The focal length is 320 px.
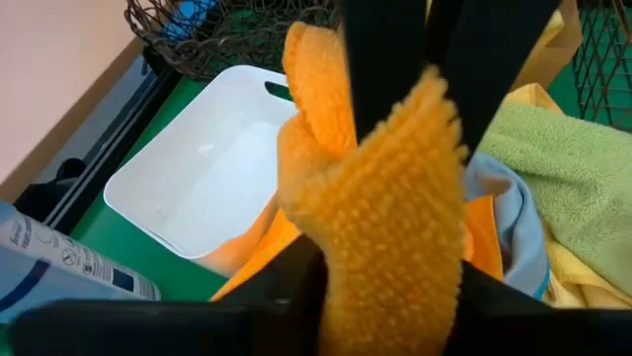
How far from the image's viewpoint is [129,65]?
1.779ft

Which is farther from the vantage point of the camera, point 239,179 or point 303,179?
point 239,179

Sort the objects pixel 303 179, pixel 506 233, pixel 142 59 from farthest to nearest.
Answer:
1. pixel 142 59
2. pixel 506 233
3. pixel 303 179

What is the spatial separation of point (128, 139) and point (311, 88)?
42.5 centimetres

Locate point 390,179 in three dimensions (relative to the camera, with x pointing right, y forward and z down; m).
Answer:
(0.012, 0.053, 0.000)

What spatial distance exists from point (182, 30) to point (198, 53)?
193 mm

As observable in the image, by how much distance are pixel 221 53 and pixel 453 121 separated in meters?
0.343

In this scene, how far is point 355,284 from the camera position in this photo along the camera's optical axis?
60mm

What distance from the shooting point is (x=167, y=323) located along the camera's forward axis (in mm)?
35

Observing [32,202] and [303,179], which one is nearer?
[303,179]

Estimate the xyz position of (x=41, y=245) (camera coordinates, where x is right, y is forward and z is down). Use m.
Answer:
(-0.166, 0.189, 0.039)

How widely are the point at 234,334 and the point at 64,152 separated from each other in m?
0.543

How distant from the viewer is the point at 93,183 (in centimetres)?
38.2

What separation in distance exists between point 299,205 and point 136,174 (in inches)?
11.26

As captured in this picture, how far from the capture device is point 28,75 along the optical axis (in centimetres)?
53.6

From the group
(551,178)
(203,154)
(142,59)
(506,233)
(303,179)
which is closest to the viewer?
(303,179)

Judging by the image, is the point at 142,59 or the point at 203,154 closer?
the point at 203,154

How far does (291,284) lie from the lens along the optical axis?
0.208ft

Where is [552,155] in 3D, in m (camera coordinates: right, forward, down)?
(0.171, 0.232, -0.019)

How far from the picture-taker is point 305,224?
0.061m

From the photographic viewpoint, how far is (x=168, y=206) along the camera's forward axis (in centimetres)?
33.7

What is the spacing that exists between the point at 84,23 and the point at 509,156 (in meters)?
0.767

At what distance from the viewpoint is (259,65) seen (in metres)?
0.362
